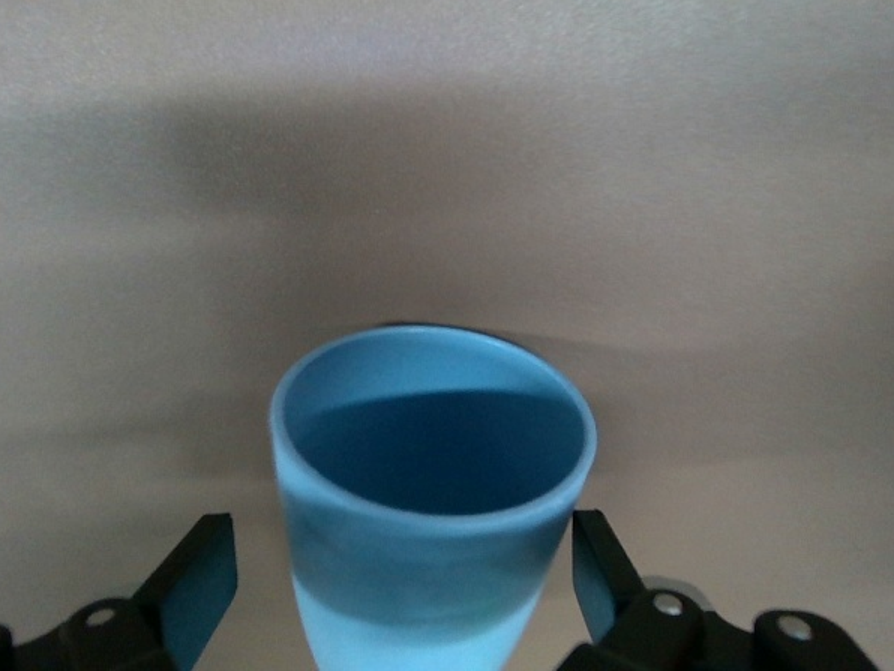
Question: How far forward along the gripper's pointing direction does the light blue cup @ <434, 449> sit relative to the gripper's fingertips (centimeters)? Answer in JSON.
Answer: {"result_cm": 2.4}

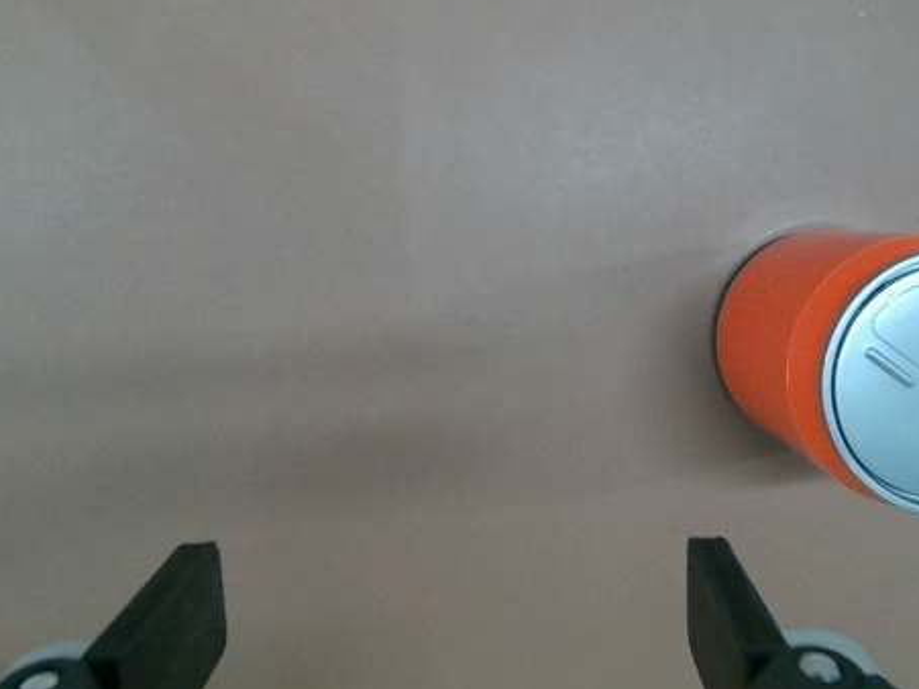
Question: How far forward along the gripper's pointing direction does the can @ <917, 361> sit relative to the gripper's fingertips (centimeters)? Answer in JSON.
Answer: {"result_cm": 30.7}

